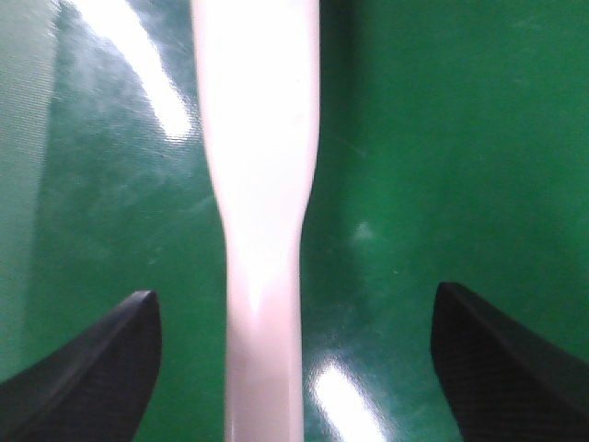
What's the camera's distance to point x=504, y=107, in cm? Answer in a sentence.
Point x=504, y=107 is at a depth of 20.0 centimetres.
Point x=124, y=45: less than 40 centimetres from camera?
yes
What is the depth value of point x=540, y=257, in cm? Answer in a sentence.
The image puts point x=540, y=257 at a depth of 21.2 centimetres.
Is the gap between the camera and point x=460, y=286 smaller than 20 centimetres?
yes
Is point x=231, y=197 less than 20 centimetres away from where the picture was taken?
yes
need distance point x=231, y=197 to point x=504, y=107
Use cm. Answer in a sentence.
The 3D distance between point x=231, y=197 and point x=504, y=107 comes to 13.0 centimetres.
